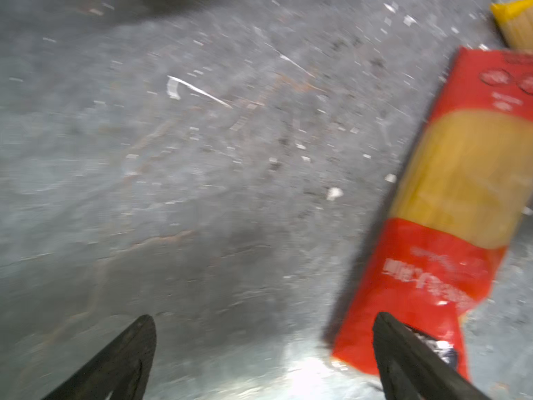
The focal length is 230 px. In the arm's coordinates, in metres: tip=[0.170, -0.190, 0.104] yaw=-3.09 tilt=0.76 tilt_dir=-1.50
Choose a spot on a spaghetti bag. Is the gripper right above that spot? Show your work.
Spaghetti bag: pixel (470, 180)
Spot straight below the gripper: (266, 303)
Offset right in the picture ≈ 0.158 m
Offset up in the picture ≈ 0.086 m
Picture right, in the arm's axes = (cos(yaw), sin(yaw)) = (cos(-3.09), sin(-3.09)) = (-0.999, -0.052)
Picture up, in the arm's axes = (-sin(yaw), cos(yaw)) = (0.052, -0.999)
Move = offset right × picture right + offset up × picture up = 0.158 × (-0.999, -0.052) + 0.086 × (0.052, -0.999) = (-0.153, -0.094) m
New position = tip + move = (0.170, -0.190) + (-0.153, -0.094) = (0.017, -0.284) m
Distance to move = √((-0.153)² + (-0.094)²) = 0.180 m
Lined up (within 0.02 m)? 0.180 ≥ 0.02, so no
